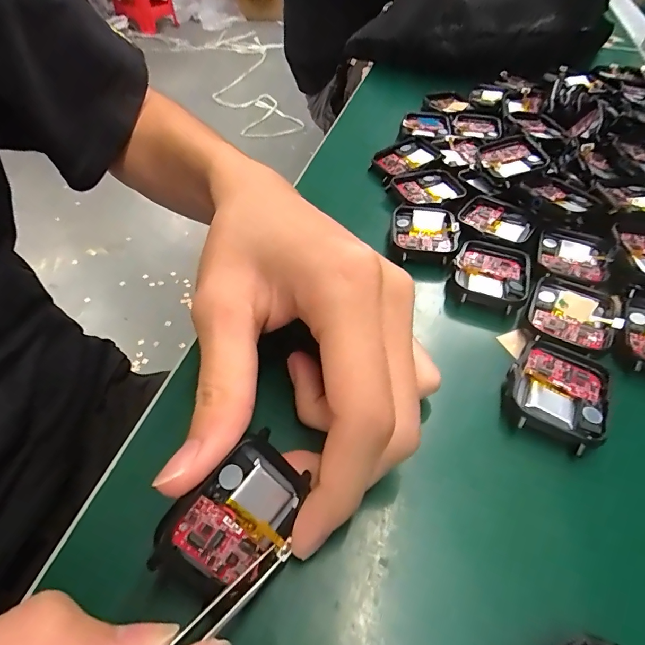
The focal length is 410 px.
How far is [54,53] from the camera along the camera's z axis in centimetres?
23.8

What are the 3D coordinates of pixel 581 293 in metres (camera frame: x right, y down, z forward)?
(0.129, -0.014, 0.209)

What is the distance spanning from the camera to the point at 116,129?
0.925 feet

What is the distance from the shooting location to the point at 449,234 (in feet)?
0.79

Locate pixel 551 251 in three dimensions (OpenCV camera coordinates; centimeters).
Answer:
(12.9, -3.9, 23.4)

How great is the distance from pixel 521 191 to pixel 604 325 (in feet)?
0.34

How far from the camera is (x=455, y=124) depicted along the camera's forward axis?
1.102 ft

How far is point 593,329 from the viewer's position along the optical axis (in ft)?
0.64

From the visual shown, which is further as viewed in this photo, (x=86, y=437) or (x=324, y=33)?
(x=324, y=33)

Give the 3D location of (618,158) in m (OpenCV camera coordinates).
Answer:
(0.195, -0.108, 0.277)

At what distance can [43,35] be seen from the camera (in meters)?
0.23

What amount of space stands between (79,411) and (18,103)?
21.8 centimetres

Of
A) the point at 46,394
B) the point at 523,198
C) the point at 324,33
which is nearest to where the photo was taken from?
the point at 523,198

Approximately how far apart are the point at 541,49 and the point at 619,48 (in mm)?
194

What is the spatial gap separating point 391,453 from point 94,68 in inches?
11.67

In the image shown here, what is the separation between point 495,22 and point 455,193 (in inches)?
9.19

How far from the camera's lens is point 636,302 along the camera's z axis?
0.672 ft

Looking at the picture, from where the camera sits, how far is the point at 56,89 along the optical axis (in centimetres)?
24.5

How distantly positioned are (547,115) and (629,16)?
567 millimetres

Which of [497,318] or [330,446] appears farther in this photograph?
[497,318]

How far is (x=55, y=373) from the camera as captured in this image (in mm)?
317

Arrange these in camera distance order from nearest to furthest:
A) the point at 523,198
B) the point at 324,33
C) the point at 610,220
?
the point at 610,220 < the point at 523,198 < the point at 324,33
